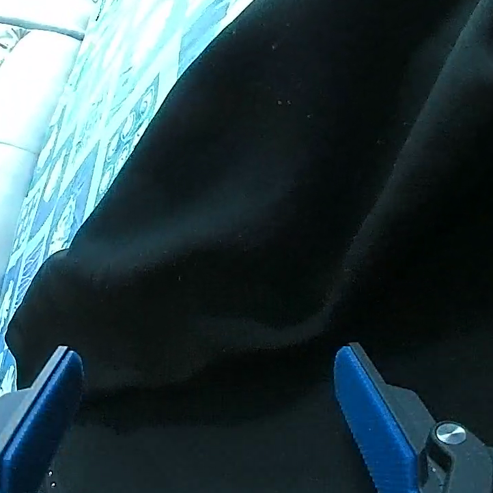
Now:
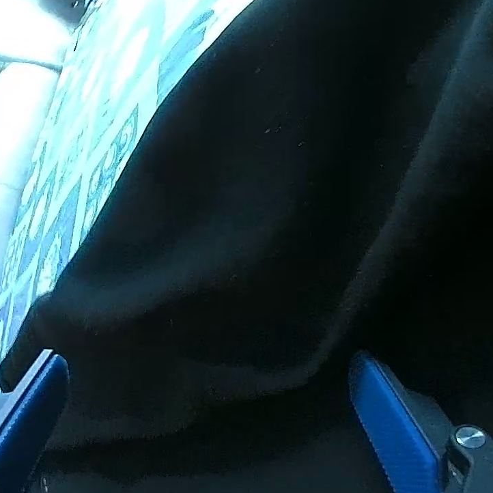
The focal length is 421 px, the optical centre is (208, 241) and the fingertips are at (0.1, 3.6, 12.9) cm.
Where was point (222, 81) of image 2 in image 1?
[241, 56]
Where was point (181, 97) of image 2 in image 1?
[200, 71]
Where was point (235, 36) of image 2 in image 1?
[255, 14]
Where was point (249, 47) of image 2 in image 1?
[267, 25]
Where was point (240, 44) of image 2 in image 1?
[259, 22]
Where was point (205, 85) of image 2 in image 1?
[224, 59]
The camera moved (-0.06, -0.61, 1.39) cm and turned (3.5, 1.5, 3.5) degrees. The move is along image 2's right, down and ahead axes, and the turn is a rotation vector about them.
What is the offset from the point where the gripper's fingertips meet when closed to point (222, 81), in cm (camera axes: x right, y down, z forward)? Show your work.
Match in image 1: (241, 56)
Lens distortion: too large to triangulate
Estimated depth ~ 15.1 cm
Right of the camera ~ 0.5 cm
Down from the camera ~ -6.0 cm
From the fingertips = (right, down, depth) - fingertips = (0.5, -6.0, 15.1) - (0.1, 3.6, 12.9) = (0.4, -9.6, 2.2) cm
Is that point where the fingertips would close? no
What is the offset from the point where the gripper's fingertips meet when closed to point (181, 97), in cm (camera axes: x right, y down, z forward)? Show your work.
Match in image 1: (200, 71)
Lens distortion: too large to triangulate
Estimated depth ~ 16.5 cm
Right of the camera ~ -1.1 cm
Down from the camera ~ -5.9 cm
From the fingertips = (right, down, depth) - fingertips = (-1.1, -5.9, 16.5) - (0.1, 3.6, 12.9) = (-1.2, -9.5, 3.6) cm
Is that point where the fingertips would close? no
